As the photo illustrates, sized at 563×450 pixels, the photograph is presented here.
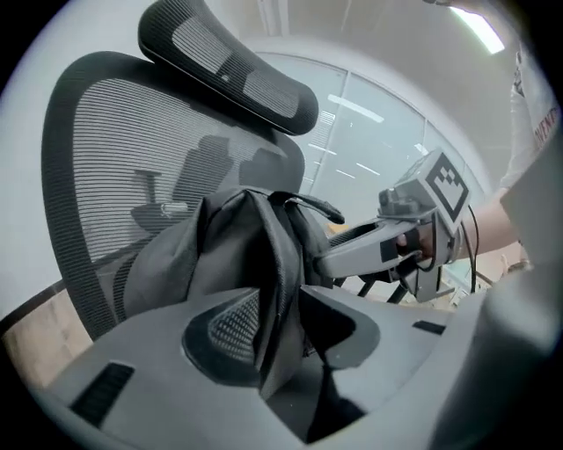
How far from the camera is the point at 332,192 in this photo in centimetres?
120.6

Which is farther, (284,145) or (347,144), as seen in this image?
(347,144)

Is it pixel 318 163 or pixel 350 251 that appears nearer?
pixel 350 251

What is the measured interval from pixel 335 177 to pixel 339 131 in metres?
0.452

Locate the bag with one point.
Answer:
(231, 250)

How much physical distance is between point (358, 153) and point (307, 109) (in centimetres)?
116.2

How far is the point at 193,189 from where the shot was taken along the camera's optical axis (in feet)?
0.588

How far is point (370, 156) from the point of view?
3.524 ft

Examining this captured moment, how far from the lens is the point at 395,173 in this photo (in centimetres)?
108.1

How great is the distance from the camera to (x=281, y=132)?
26.6cm

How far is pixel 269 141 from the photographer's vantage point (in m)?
0.270

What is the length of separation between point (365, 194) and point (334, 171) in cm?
38.9

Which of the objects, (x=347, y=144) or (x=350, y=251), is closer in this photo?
(x=350, y=251)

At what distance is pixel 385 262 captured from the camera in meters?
0.121

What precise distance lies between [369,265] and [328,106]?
1503 millimetres

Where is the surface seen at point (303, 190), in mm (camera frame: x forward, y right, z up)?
(1227, 207, 313)

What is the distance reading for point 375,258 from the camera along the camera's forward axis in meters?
0.124

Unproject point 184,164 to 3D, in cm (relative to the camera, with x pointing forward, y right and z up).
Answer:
(16.2, -14.3, 8.7)
